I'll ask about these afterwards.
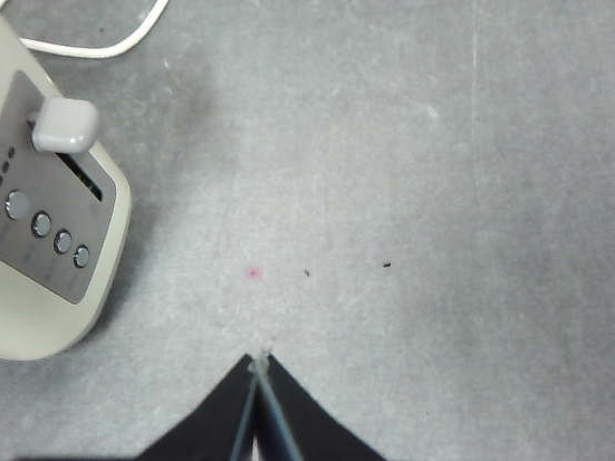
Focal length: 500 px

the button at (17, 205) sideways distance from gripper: 116 millimetres to the left.
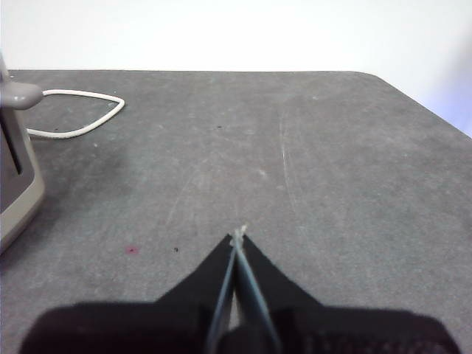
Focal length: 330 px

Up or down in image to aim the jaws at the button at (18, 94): Up.
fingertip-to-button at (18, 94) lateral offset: 151 millimetres to the left.
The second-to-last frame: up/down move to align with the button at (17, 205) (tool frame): 14 millimetres up.
